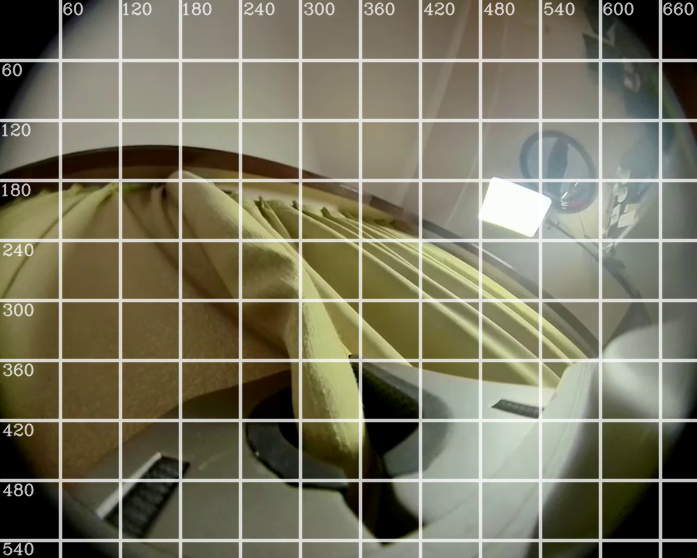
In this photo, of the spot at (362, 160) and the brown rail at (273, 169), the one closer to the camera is the brown rail at (273, 169).
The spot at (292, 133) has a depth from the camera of 0.83 meters.
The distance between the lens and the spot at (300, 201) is 0.80 meters.
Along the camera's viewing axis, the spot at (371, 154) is 1.22 meters out.
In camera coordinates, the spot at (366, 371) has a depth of 0.08 meters.
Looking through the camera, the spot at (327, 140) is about 0.98 meters away.
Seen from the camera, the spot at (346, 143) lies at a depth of 1.06 meters.
